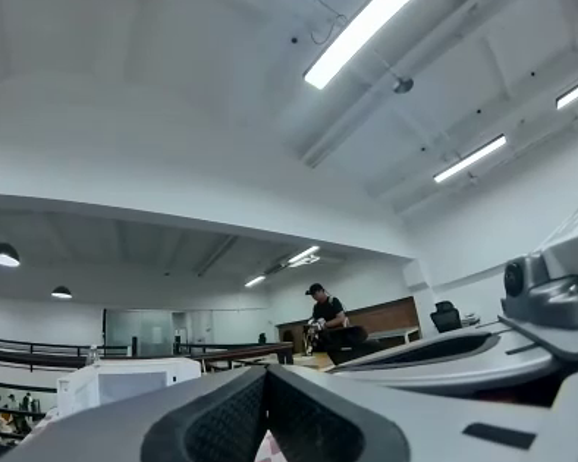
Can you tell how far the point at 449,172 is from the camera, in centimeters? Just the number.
302.2
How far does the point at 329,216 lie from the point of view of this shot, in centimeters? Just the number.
313.5
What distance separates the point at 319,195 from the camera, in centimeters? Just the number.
319.3
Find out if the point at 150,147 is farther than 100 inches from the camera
No.
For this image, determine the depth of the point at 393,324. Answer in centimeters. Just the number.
460.6
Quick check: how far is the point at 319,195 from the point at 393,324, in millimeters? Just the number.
3553
